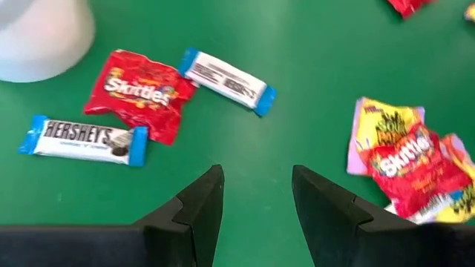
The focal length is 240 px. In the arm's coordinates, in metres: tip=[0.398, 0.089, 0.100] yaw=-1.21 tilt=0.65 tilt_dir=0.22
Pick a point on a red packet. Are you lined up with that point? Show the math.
Red packet: pixel (142, 91)
Going straight down, the gripper lands at: (238, 192)
Gap right in the image ≈ -0.087 m
Gap up in the image ≈ 0.085 m
Image right, in the arm's axes = (cos(yaw), sin(yaw)) = (cos(-1.21), sin(-1.21)) = (0.353, -0.936)
Image up, in the arm's axes = (-sin(yaw), cos(yaw)) = (0.936, 0.353)
Move = gap right × image right + gap up × image up = -0.087 × (0.353, -0.936) + 0.085 × (0.936, 0.353) = (0.049, 0.111) m
New position = tip + move = (0.398, 0.089) + (0.049, 0.111) = (0.447, 0.200) m
Length of the move = √(0.049² + 0.111²) = 0.121 m
Lined up (within 0.02 m)? 0.121 ≥ 0.02, so no
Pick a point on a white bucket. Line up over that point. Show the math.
White bucket: pixel (47, 26)
Going straight down, the gripper lands at: (238, 192)
Gap right in the image ≈ -0.143 m
Gap up in the image ≈ 0.109 m
Image right, in the arm's axes = (cos(yaw), sin(yaw)) = (cos(-1.21), sin(-1.21)) = (0.353, -0.936)
Image up, in the arm's axes = (-sin(yaw), cos(yaw)) = (0.936, 0.353)
Move = gap right × image right + gap up × image up = -0.143 × (0.353, -0.936) + 0.109 × (0.936, 0.353) = (0.052, 0.172) m
New position = tip + move = (0.398, 0.089) + (0.052, 0.172) = (0.450, 0.261) m
Length of the move = √(0.052² + 0.172²) = 0.180 m
Lined up already (within 0.02 m)? 0.180 ≥ 0.02, so no
